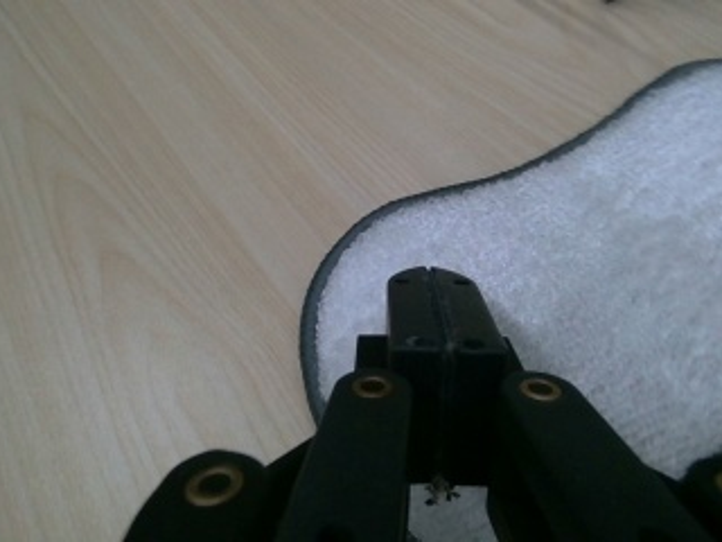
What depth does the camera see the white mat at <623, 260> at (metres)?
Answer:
0.132 m
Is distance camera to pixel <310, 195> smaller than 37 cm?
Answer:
yes
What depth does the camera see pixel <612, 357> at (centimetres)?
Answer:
12.2 cm
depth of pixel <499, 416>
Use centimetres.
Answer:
7.0 cm
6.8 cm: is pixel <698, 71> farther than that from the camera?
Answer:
yes
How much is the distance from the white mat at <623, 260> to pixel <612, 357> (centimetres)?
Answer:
2.8 cm
